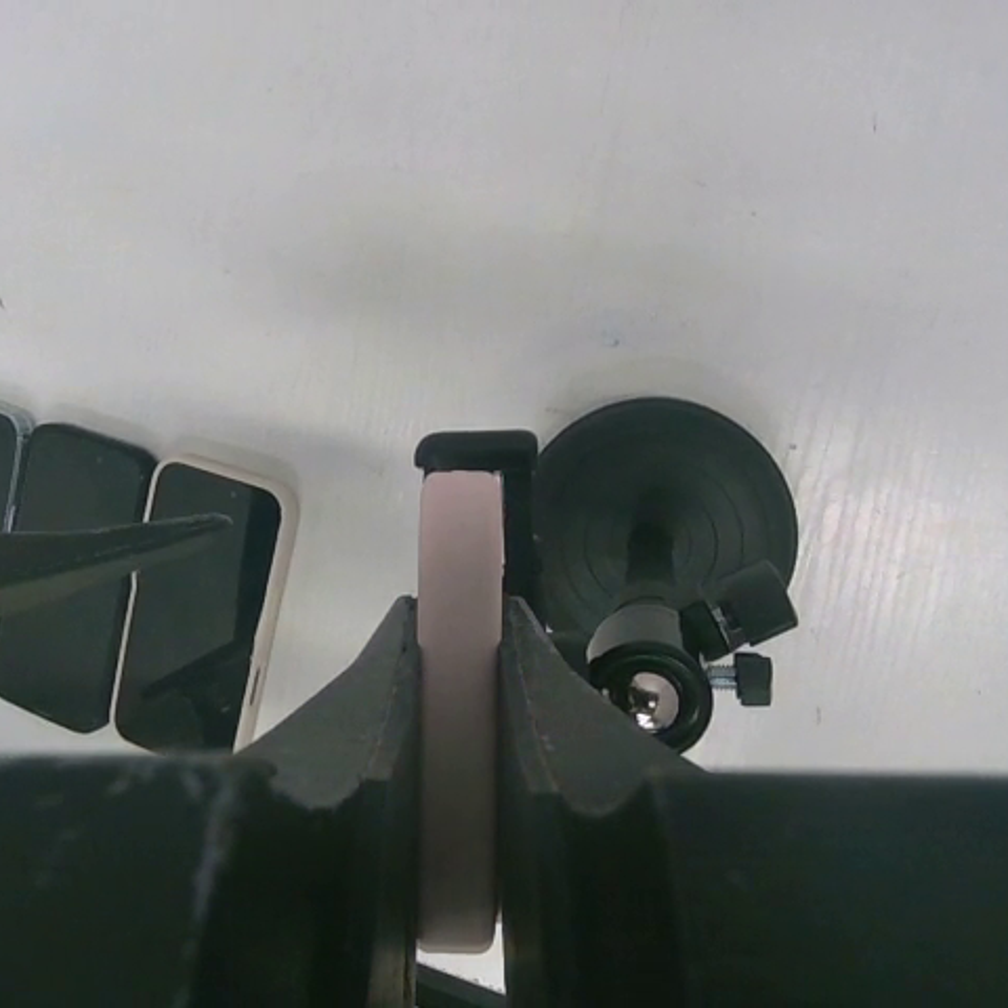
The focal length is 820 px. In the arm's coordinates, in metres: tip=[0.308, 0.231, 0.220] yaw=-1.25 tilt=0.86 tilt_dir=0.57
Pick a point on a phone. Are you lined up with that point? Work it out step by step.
Phone: at (82, 481)
Where the gripper would land, going straight down: (599, 531)
Offset right in the image ≈ -0.254 m
Offset up in the image ≈ 0.020 m
Image right, in the arm's axes = (cos(yaw), sin(yaw)) = (cos(-1.25), sin(-1.25)) = (0.315, -0.949)
Image up, in the arm's axes = (-sin(yaw), cos(yaw)) = (0.949, 0.315)
Move = offset right × image right + offset up × image up = -0.254 × (0.315, -0.949) + 0.020 × (0.949, 0.315) = (-0.061, 0.247) m
Goal = tip + move = (0.308, 0.231) + (-0.061, 0.247) = (0.247, 0.478) m
Length of the move = √((-0.061)² + 0.247²) = 0.254 m
Lined up (within 0.02 m)? 0.254 ≥ 0.02, so no
